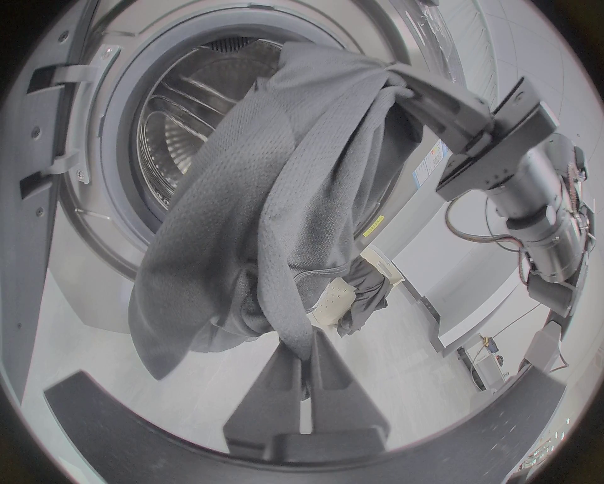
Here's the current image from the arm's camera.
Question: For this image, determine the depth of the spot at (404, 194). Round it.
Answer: Approx. 30 cm

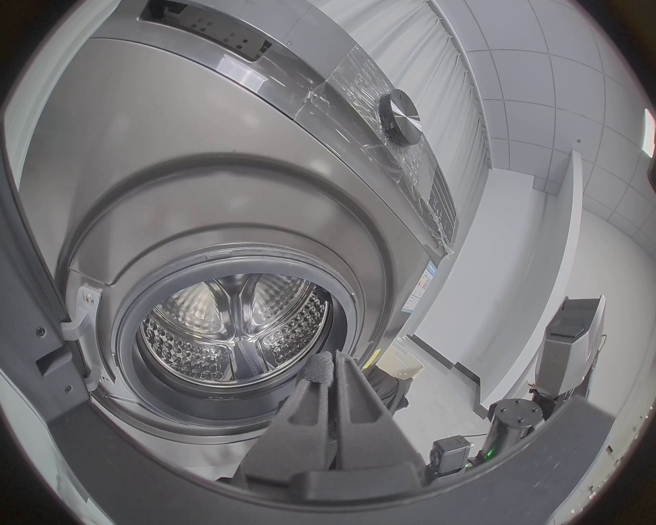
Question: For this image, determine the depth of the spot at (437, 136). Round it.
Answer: Approx. 99 cm

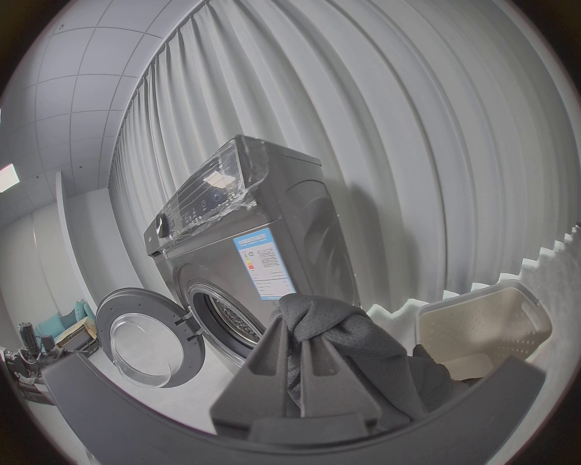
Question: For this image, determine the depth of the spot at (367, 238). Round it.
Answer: Approx. 70 cm

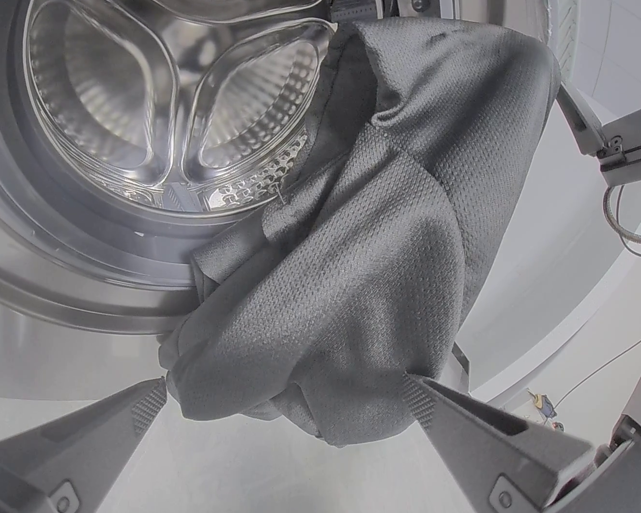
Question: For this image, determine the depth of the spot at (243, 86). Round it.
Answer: Approx. 37 cm

